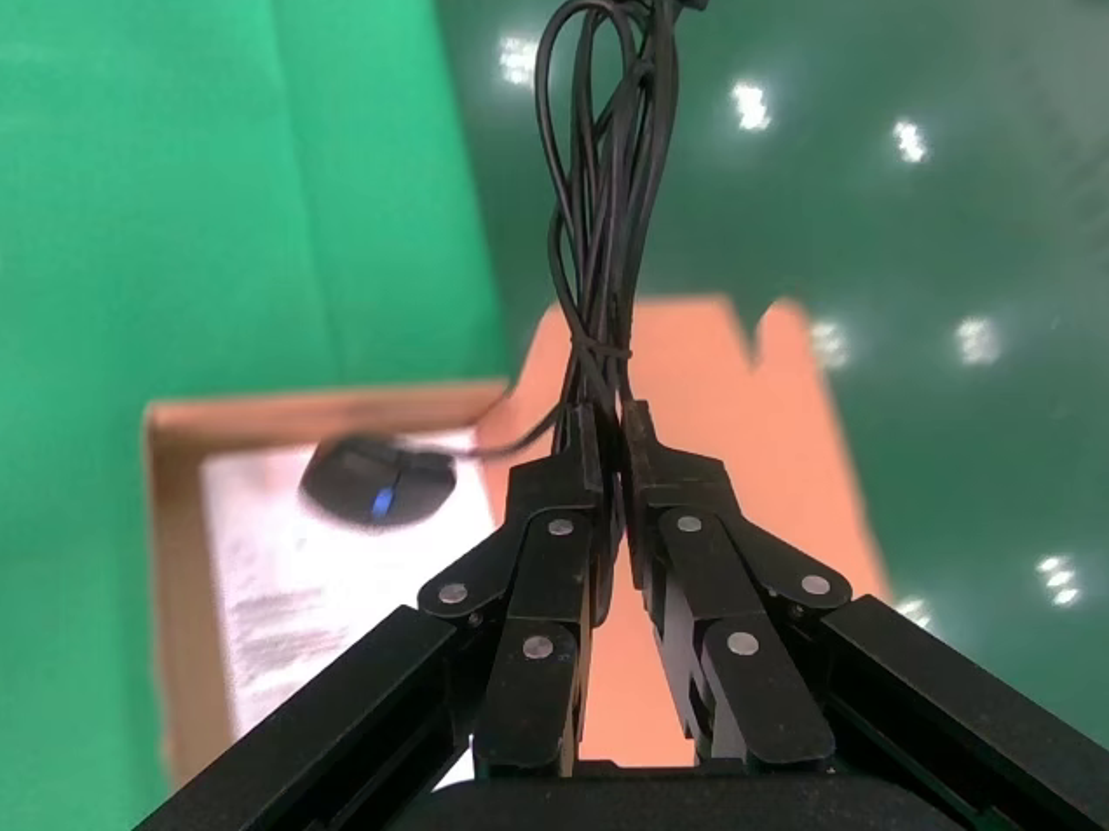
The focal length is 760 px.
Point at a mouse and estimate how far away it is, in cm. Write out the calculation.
Position in the image: (381, 483)
Edges: (308, 465), (443, 500)
Apparent size = √((443 - 308)² + (500 - 465)²) = 139 px
Real size ≈ 7.2 cm
Depth = focal length × real size / apparent size = 760 × 7.2 / 139 = 39.4 cm
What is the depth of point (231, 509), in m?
0.373
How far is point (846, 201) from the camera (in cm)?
68.8
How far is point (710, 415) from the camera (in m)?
0.453
